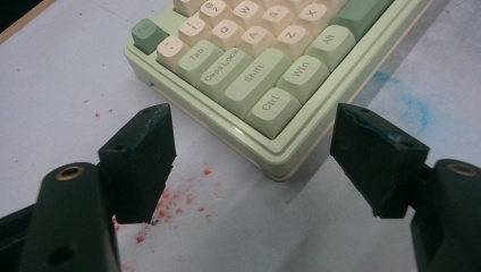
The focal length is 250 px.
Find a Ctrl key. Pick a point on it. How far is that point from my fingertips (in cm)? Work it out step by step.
Where the fingertips would meet: at (251, 125), depth ~ 10.8 cm
Ctrl key: at (271, 115), depth ~ 11.2 cm
Forward = object depth - fingertip depth = 11.2 - 10.8 = 0.4 cm
Right of the fingertips ~ 0.9 cm
Down from the fingertips ~ -0.5 cm
Distance = sqrt(forward**2 + right**2 + down**2) = sqrt(0.4**2 + 0.9**2 + (-0.5)**2) = 1.1 cm
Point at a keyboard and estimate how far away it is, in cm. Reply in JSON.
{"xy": [255, 64], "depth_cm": 12.8}
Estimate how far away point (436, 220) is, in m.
0.063
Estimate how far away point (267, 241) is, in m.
0.115
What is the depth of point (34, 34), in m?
0.286
